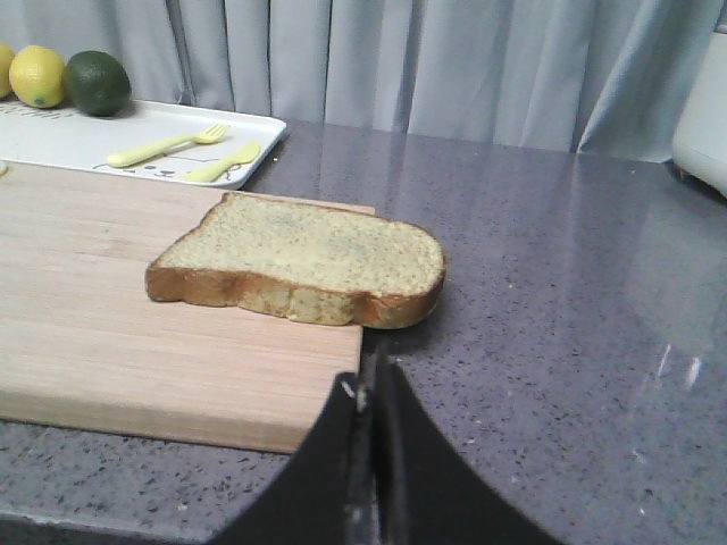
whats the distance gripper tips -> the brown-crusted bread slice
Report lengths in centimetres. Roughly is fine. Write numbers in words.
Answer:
Seventeen centimetres
